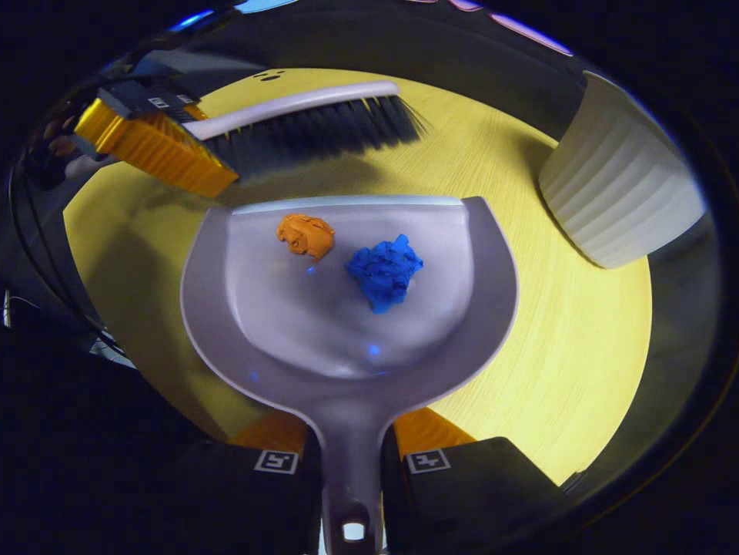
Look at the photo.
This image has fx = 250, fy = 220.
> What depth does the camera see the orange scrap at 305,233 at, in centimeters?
16.1 centimeters from the camera.
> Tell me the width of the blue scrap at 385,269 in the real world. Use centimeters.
I'd say 4.4 centimeters.
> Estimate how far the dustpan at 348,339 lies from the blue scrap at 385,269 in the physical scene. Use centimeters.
About 5.5 centimeters, straight-line.
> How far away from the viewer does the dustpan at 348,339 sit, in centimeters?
Its depth is about 14.9 centimeters.
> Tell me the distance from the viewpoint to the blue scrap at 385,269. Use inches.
6.1 inches from the camera.
